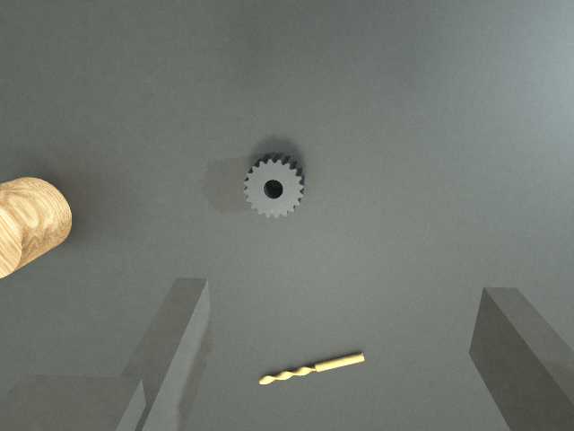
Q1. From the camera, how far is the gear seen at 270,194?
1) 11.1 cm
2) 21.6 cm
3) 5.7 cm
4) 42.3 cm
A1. 2) 21.6 cm

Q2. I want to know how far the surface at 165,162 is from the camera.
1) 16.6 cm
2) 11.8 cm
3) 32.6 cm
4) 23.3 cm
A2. 4) 23.3 cm

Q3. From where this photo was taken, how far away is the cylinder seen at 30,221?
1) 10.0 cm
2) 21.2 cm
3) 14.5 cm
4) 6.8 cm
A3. 2) 21.2 cm

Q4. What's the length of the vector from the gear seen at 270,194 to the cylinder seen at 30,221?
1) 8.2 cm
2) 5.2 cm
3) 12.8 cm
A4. 3) 12.8 cm

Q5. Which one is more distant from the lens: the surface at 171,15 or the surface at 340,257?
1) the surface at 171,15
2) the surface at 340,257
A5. 2) the surface at 340,257

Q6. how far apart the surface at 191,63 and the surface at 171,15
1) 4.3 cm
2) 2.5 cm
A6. 2) 2.5 cm

